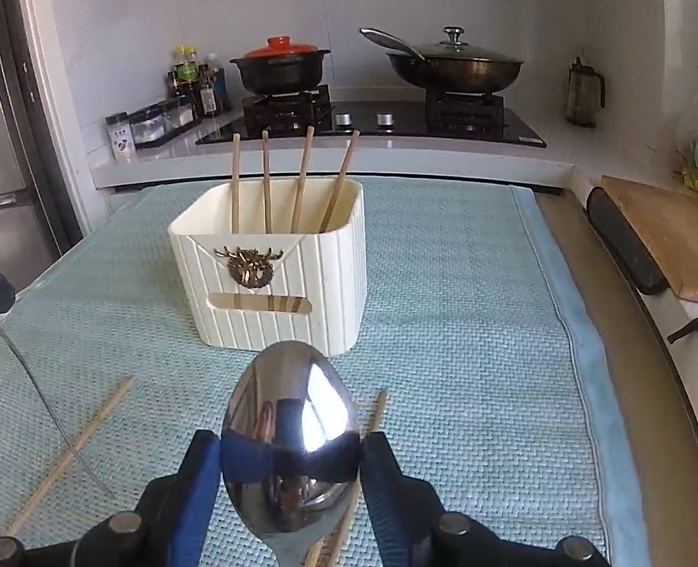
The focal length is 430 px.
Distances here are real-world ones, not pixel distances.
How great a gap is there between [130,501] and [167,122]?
994mm

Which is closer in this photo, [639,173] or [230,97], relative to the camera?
[639,173]

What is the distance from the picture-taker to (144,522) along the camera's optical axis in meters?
0.07

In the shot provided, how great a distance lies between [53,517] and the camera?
0.23 meters

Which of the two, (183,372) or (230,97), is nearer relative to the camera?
(183,372)

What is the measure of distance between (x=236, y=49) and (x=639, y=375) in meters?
1.34

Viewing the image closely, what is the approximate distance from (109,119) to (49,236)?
0.35m

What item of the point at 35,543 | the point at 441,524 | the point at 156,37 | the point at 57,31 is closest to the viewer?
the point at 441,524

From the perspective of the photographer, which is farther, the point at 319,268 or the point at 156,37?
the point at 156,37

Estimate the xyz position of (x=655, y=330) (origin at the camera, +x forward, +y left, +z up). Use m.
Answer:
(0.399, -0.356, -0.041)

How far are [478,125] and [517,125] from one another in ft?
0.37

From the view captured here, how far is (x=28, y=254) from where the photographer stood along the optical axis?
3.158ft

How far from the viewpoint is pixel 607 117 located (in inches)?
36.29

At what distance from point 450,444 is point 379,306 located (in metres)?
0.18

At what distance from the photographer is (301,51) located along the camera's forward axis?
0.91 m

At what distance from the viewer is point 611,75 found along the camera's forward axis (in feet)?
2.79

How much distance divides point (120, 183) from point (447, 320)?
2.651 ft

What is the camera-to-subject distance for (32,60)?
0.64 meters

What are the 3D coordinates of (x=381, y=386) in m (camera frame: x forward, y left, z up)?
(0.353, -0.029, -0.086)

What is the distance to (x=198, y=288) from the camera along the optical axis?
36.4 centimetres

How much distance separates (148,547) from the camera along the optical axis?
0.06 metres

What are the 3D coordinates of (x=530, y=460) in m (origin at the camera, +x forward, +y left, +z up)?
(0.282, -0.140, -0.127)

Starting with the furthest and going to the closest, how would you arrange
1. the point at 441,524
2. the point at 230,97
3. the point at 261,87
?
the point at 230,97, the point at 261,87, the point at 441,524
